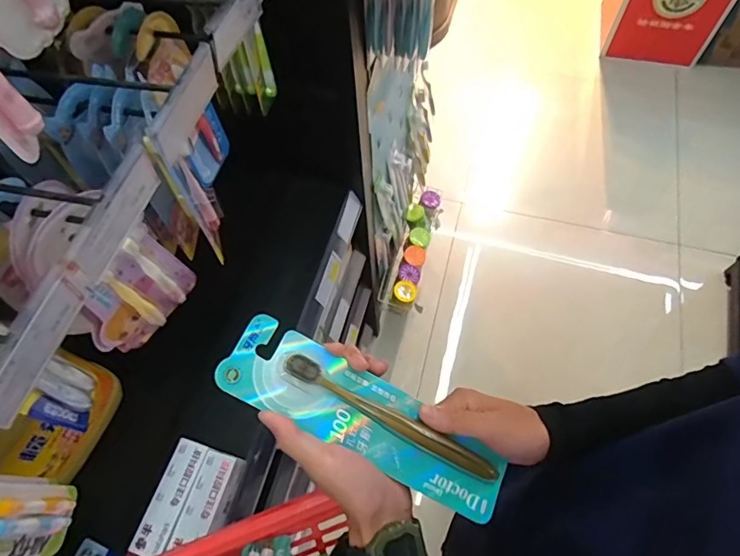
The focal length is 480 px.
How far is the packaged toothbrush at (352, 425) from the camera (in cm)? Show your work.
Edge pixels: (234, 347), (500, 486)
Actual size across the line of sight ≈ 22.5 cm
Size in the image = √((500 − 234)² + (486 − 347)²) = 300 px
Distance = focal length × actual size ÷ size in the image = 480 × 22.5 ÷ 300 = 36.0 cm
